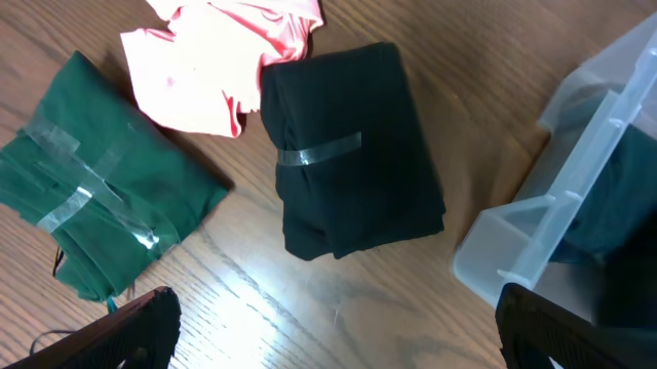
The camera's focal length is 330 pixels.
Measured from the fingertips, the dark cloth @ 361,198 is 7 inches away.
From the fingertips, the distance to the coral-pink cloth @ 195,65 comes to 11 inches.
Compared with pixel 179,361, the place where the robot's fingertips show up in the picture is higher.
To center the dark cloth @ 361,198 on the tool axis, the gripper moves 1 inch to the right and 2 inches down.
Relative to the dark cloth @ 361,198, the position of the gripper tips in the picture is lower.
